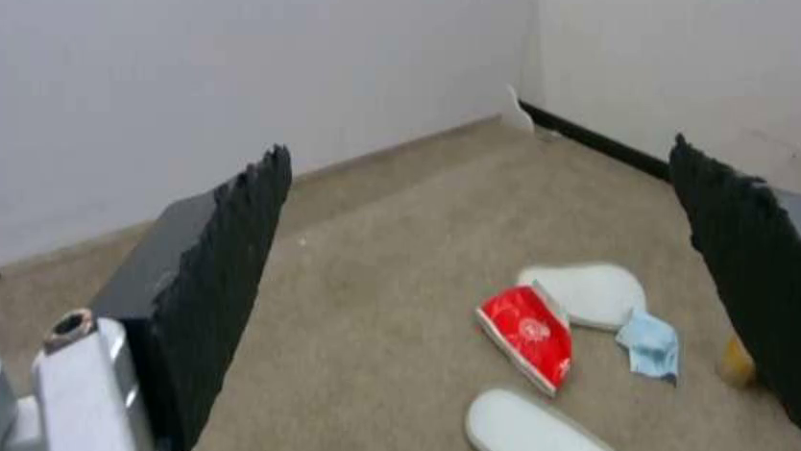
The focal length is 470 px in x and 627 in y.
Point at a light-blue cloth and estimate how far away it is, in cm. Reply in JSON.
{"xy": [651, 341], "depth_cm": 79.0}
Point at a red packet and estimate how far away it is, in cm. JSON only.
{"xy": [526, 322], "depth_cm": 75.6}
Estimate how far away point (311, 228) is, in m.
0.942
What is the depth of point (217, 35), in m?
0.837
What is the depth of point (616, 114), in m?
1.615
